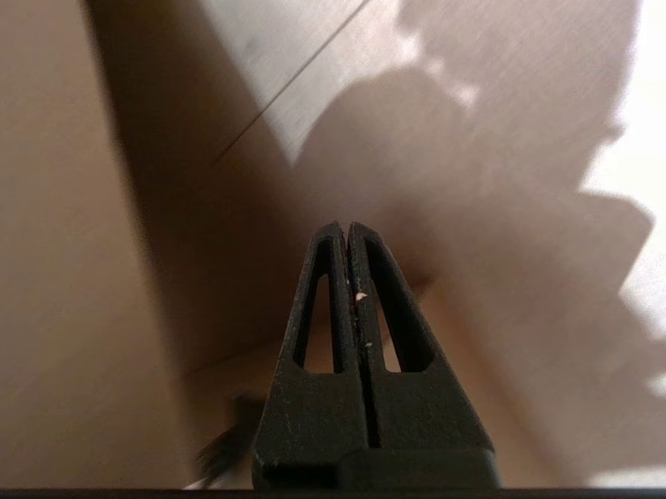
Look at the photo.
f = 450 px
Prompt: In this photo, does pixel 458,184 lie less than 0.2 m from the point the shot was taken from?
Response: yep

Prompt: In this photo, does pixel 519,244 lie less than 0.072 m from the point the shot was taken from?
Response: nope

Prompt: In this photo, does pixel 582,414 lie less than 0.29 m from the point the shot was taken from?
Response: yep

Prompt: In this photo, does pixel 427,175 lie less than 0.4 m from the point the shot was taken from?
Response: yep

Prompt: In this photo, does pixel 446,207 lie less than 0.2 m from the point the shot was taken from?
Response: yep

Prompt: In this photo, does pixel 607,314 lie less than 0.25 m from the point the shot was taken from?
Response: yep

